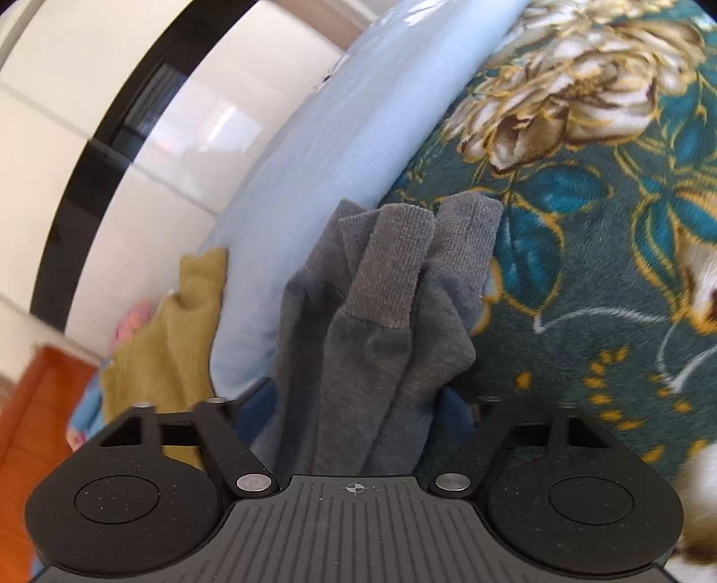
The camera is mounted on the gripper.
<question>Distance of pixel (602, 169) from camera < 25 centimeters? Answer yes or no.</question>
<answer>Yes.</answer>
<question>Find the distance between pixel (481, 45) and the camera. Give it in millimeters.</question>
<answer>241 millimeters.</answer>
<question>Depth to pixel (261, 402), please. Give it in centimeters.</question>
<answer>11.2 centimeters.</answer>
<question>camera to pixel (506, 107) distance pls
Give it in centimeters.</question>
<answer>20.1 centimeters.</answer>
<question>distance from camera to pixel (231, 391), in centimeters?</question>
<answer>30.6 centimeters.</answer>
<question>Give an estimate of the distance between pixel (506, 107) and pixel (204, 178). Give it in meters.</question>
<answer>1.532 meters.</answer>
